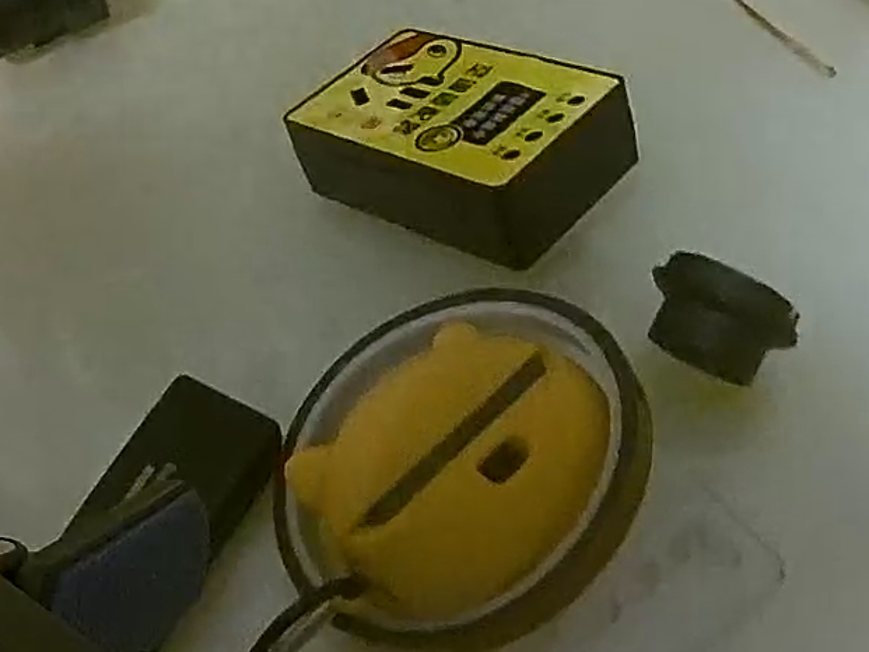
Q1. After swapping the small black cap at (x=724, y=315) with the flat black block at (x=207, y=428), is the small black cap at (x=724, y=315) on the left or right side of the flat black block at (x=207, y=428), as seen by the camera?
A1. Left.

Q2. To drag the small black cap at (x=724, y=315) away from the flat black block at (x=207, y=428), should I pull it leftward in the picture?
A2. No.

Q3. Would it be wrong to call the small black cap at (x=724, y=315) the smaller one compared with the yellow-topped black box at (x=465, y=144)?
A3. No.

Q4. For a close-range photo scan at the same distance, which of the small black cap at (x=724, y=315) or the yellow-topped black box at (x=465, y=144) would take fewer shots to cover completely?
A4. The small black cap.

